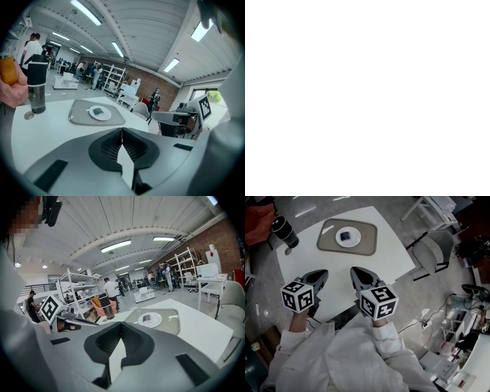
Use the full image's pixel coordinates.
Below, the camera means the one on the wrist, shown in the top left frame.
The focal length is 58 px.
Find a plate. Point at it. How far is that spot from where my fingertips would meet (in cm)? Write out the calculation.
Where the fingertips would meet: pixel (125, 125), depth ≈ 11.0 cm
Plate: pixel (107, 116), depth ≈ 38.6 cm
Ahead = object depth − fingertip depth = 38.6 − 11.0 = 27.6 cm
Right of the fingertips ≈ -10.5 cm
Down from the fingertips ≈ 6.8 cm
Distance = √(ahead² + right² + down²) = √(27.6² + (-10.5)² + 6.8²) = 30.3 cm
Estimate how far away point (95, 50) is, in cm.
371.1
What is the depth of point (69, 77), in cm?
170.3
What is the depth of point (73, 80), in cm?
191.2
